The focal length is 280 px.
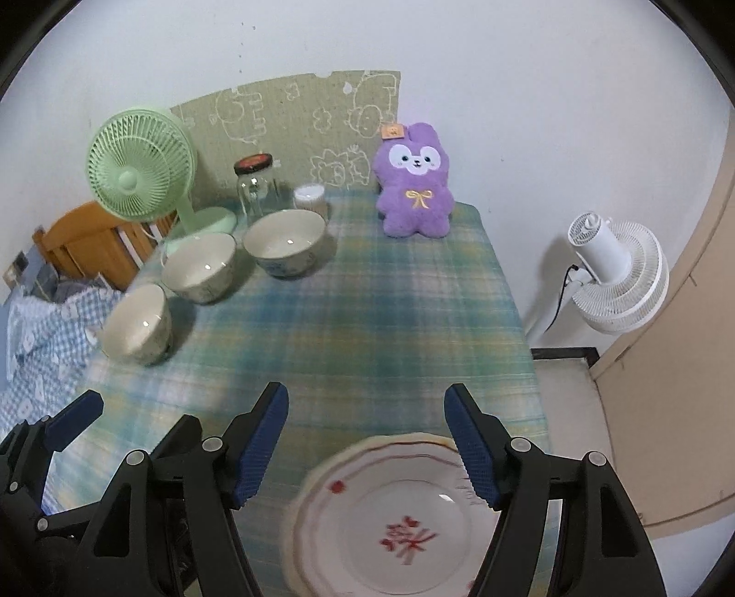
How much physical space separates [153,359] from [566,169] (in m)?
0.85

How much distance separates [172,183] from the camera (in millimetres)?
340

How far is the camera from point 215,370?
314mm

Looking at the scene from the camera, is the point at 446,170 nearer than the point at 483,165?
Yes

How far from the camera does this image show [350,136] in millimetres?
497

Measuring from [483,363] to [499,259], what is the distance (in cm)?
47.7

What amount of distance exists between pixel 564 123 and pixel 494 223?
311mm

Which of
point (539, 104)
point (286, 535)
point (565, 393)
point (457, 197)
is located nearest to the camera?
point (286, 535)

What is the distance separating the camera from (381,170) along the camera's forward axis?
18.23 inches

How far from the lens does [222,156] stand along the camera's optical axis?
0.51 m

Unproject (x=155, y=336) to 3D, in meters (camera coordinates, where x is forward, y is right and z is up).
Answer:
(0.276, -0.261, -0.043)

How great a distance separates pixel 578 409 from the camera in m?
0.92

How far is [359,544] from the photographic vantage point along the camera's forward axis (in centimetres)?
17.1

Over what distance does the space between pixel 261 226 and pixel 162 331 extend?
0.713 ft

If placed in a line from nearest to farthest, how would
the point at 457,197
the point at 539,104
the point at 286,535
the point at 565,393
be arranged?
1. the point at 286,535
2. the point at 539,104
3. the point at 457,197
4. the point at 565,393

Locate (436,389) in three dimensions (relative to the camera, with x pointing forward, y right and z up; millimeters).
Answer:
(300, 78, -101)

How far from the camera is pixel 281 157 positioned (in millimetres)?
528

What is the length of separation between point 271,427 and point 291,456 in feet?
0.65

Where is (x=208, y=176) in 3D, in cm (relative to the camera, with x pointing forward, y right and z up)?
(54.8, -37.1, 29.3)

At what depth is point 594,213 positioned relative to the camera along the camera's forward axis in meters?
0.43

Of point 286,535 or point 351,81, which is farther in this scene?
point 351,81

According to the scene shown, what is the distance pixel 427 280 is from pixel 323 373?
20.5 cm

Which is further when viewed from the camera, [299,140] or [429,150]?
[299,140]
